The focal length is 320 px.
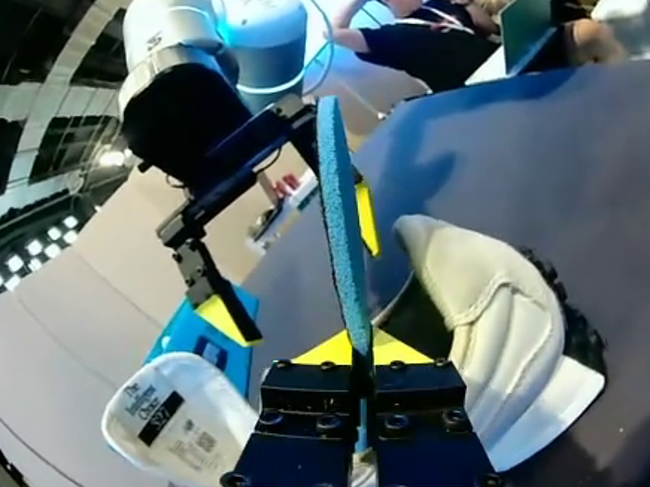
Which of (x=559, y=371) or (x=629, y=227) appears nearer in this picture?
(x=559, y=371)

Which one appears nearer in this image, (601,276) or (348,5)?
(601,276)

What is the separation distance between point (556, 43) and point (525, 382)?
1.191 metres

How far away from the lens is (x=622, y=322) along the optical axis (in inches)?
4.16

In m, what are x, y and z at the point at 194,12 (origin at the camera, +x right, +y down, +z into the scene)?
(-0.130, -0.205, 0.215)

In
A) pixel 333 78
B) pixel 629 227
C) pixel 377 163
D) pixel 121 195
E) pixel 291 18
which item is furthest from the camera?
pixel 121 195

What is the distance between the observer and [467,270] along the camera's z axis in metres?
0.097

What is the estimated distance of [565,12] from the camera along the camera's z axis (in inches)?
46.44

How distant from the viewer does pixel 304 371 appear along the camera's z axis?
0.283 feet

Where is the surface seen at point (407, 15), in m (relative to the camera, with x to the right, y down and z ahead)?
(0.349, -1.027, 1.116)

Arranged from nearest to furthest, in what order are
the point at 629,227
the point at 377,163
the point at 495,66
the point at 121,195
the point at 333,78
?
the point at 629,227 → the point at 377,163 → the point at 495,66 → the point at 333,78 → the point at 121,195

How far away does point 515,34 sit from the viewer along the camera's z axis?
2.119 feet

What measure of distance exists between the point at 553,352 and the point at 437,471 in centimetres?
8.2

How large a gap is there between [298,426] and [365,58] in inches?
62.25

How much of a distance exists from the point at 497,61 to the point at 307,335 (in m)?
1.101

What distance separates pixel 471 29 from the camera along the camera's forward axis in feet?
3.513

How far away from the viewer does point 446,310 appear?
3.80 inches

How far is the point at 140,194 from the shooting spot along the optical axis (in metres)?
2.288

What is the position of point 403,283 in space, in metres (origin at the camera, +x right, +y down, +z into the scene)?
(0.078, 0.042, 0.310)

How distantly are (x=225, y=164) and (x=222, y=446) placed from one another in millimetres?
168

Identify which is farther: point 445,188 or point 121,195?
point 121,195

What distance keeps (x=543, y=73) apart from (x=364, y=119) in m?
1.777

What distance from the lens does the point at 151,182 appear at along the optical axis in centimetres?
234.9
